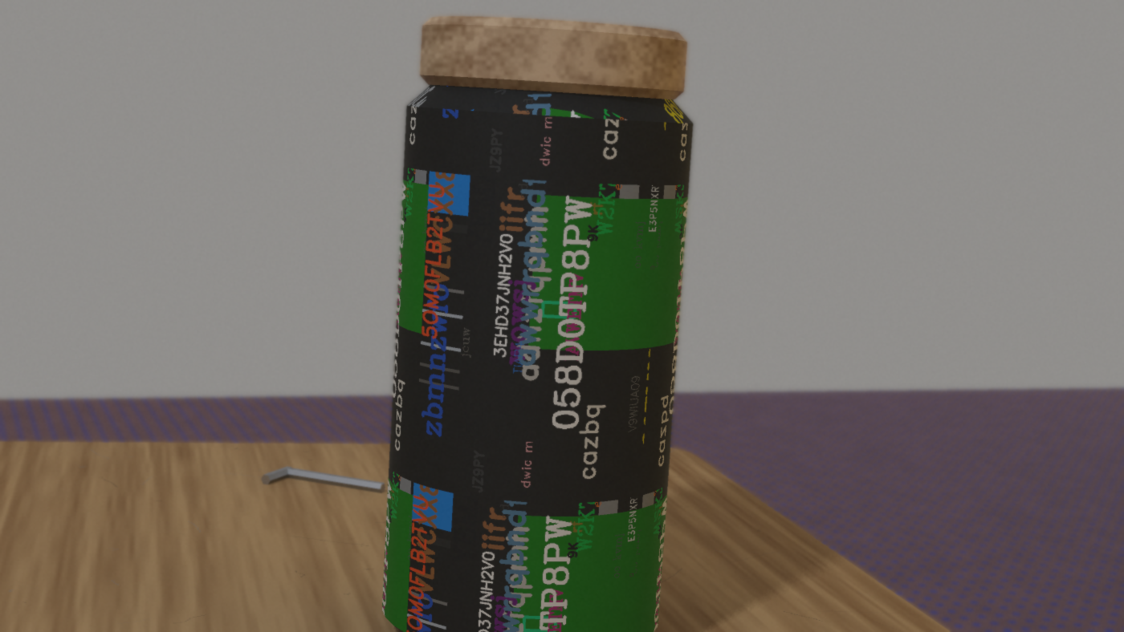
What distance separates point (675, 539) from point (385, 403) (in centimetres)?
438.9

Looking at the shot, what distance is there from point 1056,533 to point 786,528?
3466 millimetres

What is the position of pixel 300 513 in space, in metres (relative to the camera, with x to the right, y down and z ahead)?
(-0.078, 0.059, 0.483)

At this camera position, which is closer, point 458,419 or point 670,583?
point 458,419

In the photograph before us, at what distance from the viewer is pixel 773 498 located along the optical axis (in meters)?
3.939

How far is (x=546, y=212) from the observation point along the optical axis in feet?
1.115

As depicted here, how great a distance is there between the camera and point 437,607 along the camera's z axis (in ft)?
1.171

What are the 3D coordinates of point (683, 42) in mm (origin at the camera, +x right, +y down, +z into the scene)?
(27, -61, 358)

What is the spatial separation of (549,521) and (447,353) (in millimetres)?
43

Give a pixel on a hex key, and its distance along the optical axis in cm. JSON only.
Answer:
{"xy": [323, 479], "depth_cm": 52.0}

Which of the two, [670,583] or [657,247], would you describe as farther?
[670,583]

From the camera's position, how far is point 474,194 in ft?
1.125

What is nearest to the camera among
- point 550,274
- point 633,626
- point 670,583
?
point 550,274

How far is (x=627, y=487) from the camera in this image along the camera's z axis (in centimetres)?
35.6

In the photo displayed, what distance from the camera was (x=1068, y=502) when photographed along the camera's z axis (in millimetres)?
4090

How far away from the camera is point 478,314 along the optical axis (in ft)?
1.133

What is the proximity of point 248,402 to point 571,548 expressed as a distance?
14.681 ft

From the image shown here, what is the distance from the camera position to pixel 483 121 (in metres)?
0.340
